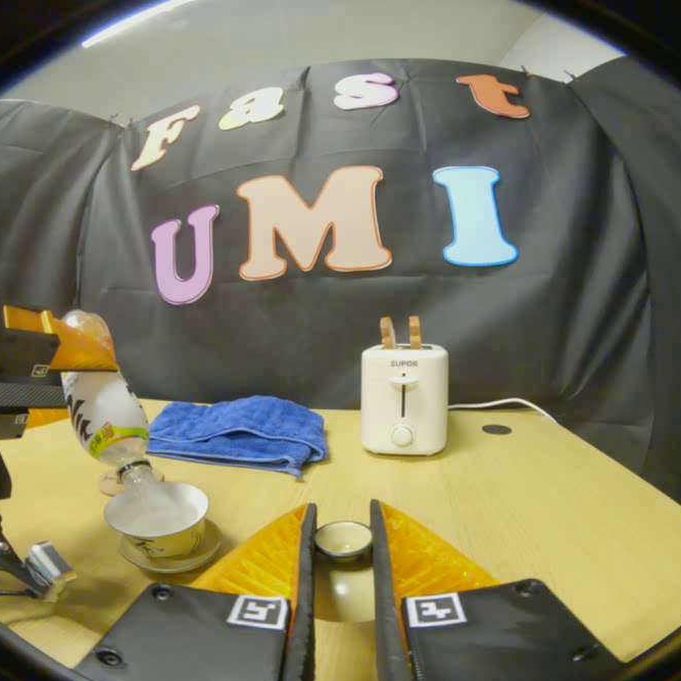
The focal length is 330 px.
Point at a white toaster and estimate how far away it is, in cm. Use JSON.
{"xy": [406, 374], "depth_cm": 45.3}
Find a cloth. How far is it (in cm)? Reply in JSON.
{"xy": [256, 432], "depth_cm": 47.6}
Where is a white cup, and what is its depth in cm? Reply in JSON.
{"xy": [152, 514], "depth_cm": 20.1}
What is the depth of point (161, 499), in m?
0.22
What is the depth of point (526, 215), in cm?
58.3
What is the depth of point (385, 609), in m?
0.07
